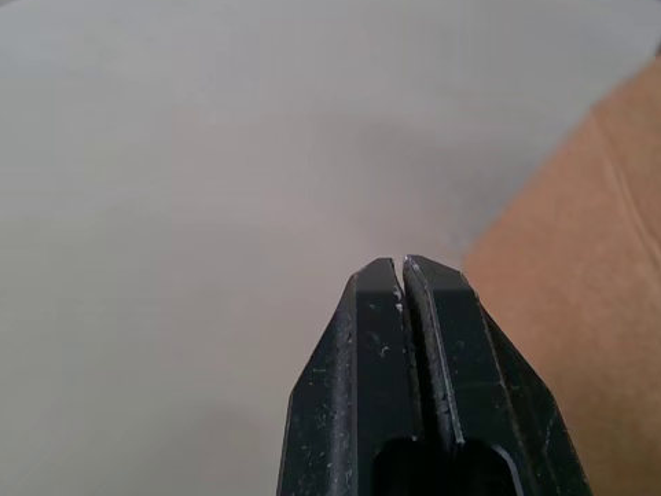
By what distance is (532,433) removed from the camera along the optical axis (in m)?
0.06

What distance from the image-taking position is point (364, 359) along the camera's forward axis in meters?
0.07

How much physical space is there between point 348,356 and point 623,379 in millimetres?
48

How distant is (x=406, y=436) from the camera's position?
0.06m

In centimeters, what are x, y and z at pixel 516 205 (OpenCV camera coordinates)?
(4.4, -1.0, 12.7)

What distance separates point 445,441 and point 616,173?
0.07 m

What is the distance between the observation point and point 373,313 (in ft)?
0.23

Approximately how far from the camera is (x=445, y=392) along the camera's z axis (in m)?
0.06

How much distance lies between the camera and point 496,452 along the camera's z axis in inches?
2.25

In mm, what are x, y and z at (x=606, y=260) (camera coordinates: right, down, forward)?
(50, 2, 97)

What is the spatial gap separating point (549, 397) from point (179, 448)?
0.206 feet

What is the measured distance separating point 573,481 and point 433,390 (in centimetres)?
1.7

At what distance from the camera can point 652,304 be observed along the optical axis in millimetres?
85

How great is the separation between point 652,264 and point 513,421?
4.7cm

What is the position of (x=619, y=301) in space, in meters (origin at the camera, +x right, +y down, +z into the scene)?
(0.049, 0.009, 0.090)

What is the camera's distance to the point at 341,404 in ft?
0.21

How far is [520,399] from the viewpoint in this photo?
6.3 cm

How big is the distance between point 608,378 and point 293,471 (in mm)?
59
